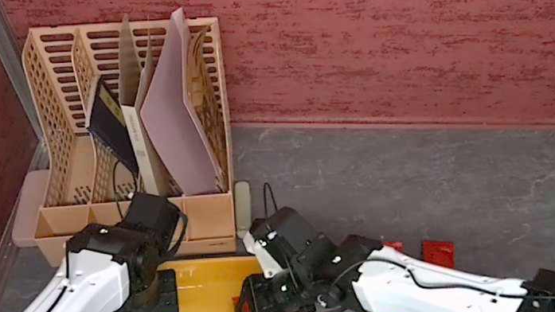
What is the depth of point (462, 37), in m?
1.096
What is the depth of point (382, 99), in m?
1.222
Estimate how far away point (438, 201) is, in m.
1.120
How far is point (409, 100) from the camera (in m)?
1.225
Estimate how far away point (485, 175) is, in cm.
115.9
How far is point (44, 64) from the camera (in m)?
1.047
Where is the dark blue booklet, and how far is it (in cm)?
(105, 124), 99.9 cm
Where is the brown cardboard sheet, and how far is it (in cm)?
(127, 44), 101.9 cm
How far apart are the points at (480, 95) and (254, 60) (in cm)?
47.9
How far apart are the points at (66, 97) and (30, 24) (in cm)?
14.6
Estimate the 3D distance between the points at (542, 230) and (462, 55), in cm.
36.9
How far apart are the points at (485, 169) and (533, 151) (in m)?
0.121
